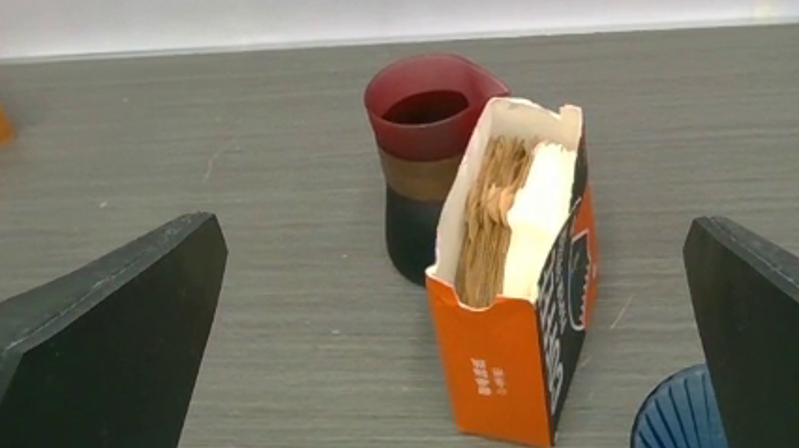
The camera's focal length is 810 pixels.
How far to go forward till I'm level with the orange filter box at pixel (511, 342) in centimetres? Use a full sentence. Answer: The approach depth from the fingertips to the orange filter box at pixel (511, 342) is about 8 cm.
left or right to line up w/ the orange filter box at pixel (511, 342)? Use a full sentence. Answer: Measured against the claw, the orange filter box at pixel (511, 342) lies right.
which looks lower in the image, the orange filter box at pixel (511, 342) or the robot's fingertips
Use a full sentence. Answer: In the image, the orange filter box at pixel (511, 342) appears lower than the robot's fingertips.
